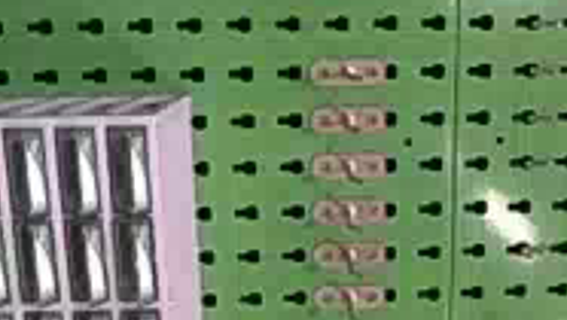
Give me the range from the camera to the surface at (422,257). A rough figure will do. Don't use digits. -> Seven hundred seventeen millimetres.
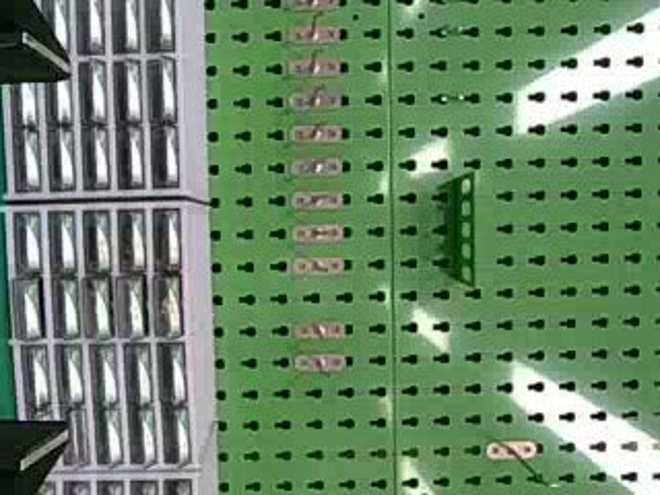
Give me the range from the camera to the surface at (137,234). A rough figure will do. Don't use digits. -> Five hundred six millimetres.
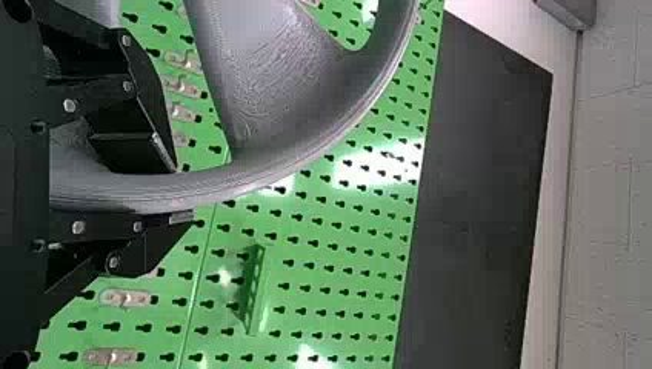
Give me the range from the camera to the surface at (492,343). A rough figure will do. Don't use digits. -> One thousand seventy-eight millimetres.
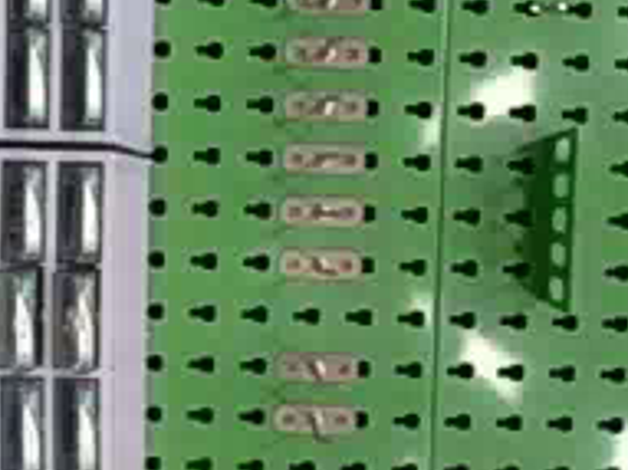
Give me the range from the camera to the surface at (511,192). A rough figure will do. Don't use digits. -> Six hundred eighty-five millimetres.
